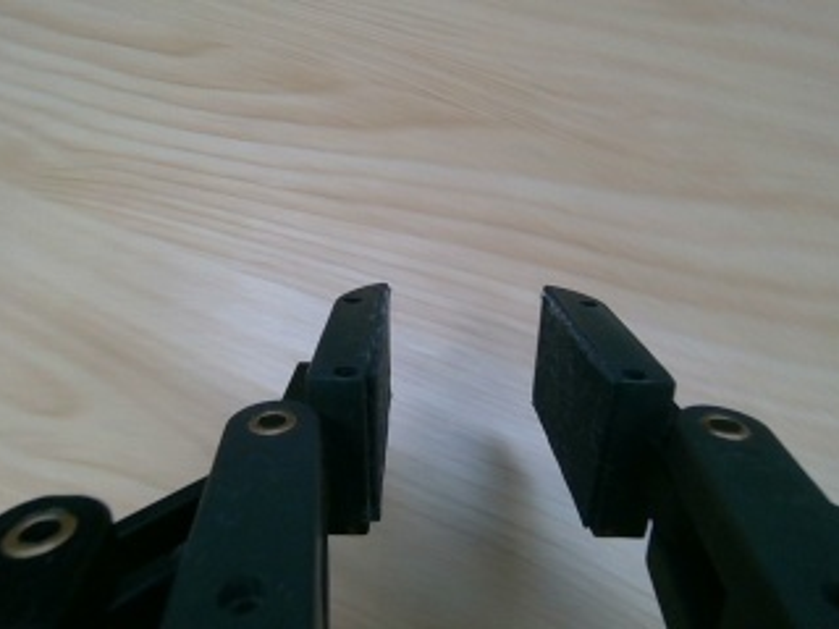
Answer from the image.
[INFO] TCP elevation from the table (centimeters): 1.9
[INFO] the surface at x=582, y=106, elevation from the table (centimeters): 0.0
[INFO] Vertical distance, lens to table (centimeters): 11.6
